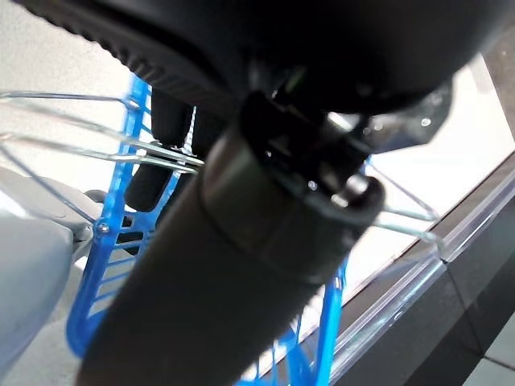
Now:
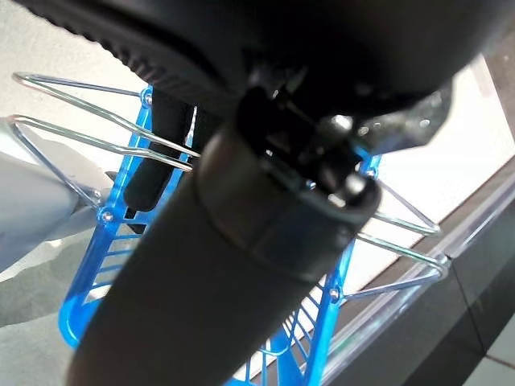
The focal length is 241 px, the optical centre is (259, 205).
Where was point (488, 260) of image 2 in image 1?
[486, 262]
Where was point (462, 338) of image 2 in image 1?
[459, 342]
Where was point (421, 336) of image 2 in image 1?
[416, 342]
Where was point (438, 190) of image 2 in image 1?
[434, 191]
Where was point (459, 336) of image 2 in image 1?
[455, 340]
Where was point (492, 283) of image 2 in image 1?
[490, 285]
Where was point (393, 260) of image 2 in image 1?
[390, 263]
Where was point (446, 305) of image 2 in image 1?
[442, 309]
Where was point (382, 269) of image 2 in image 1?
[378, 274]
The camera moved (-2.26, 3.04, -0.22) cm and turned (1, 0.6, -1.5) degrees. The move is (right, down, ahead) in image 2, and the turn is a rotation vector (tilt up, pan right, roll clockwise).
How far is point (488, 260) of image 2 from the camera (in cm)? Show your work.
Same point in image 1: (486, 262)
Lens distortion: small
Corrected for the turn = (486, 262) rotated by (-1, -0.6, 1.5) degrees = (481, 272)
Disparity in y = 272 − 260 = 12 px
Pixels from centre = 272 − 205 = 67 px
Depth = (focal length × move down − pixels from centre × move ahead) / disparity = (241 × 3.04 − 67 × (-0.22)) / 12 = (732.64 − (-14.74)) / 12 = 747.38 / 12 = 62.3 cm
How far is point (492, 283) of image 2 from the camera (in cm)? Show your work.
Same point in image 1: (490, 285)
Lens distortion: small
Corrected for the turn = (490, 285) rotated by (-1, -0.6, 1.5) degrees = (484, 295)
Disparity in y = 295 − 283 = 12 px
Pixels from centre = 295 − 205 = 90 px
Depth = (focal length × move down − pixels from centre × move ahead) / disparity = (241 × 3.04 − 90 × (-0.22)) / 12 = (732.64 − (-19.8)) / 12 = 752.44 / 12 = 62.7 cm
